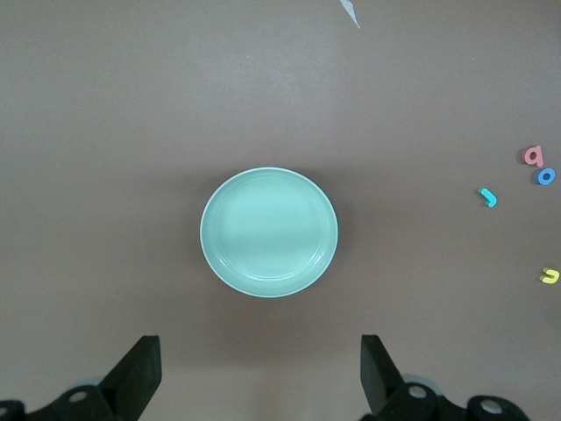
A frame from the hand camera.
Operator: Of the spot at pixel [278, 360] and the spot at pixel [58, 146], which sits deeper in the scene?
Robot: the spot at pixel [278, 360]
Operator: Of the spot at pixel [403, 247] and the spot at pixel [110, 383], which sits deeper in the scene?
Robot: the spot at pixel [403, 247]
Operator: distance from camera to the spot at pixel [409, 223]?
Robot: 51.6 cm
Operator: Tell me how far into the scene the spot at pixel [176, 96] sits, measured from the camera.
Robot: 45.5 cm
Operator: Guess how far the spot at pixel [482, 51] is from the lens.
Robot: 45.4 cm
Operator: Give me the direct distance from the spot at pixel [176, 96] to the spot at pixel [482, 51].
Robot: 41.7 cm
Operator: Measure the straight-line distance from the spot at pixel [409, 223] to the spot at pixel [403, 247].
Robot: 4.0 cm
